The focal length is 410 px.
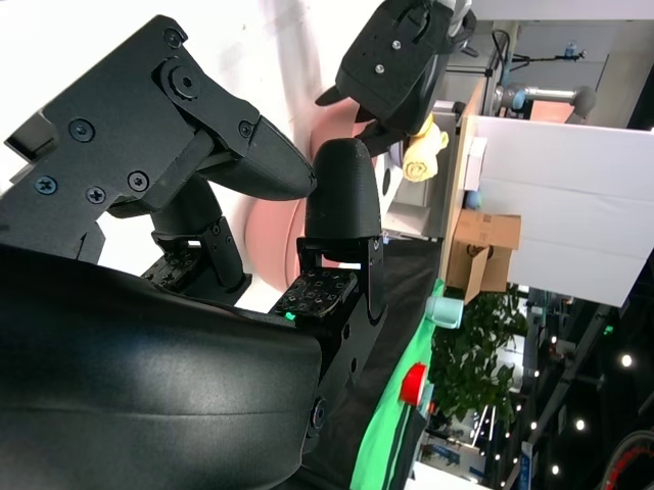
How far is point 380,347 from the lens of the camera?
3.064 feet

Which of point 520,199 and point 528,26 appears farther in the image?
point 528,26

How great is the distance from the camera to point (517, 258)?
83.97 inches

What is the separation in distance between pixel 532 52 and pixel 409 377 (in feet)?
9.320

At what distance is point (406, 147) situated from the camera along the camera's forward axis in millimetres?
772

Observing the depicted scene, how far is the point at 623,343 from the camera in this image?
4.216m

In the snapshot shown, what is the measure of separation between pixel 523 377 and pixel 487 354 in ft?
6.382

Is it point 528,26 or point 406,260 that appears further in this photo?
point 528,26

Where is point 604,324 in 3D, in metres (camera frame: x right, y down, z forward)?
(2.860, 0.794, 4.151)

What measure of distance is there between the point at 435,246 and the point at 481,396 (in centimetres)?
266.4

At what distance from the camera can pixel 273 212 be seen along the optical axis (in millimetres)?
359

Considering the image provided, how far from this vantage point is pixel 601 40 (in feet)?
8.959

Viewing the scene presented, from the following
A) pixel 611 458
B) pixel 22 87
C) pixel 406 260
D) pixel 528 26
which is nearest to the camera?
pixel 22 87

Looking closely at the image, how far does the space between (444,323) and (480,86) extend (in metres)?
1.130

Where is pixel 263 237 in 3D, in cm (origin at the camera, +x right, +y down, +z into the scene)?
(-6.0, -1.0, 36.6)

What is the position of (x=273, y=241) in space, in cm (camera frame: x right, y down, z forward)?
(-5.0, -0.6, 36.0)

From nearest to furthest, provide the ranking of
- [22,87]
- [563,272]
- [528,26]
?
[22,87] → [563,272] → [528,26]

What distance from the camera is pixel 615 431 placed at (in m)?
4.315

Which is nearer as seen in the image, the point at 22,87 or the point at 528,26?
the point at 22,87

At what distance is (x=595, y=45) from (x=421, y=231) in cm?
216.3

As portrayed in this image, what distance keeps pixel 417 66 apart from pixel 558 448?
5806 mm

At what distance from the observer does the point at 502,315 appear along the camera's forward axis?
3.356 m

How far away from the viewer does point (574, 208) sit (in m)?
1.882
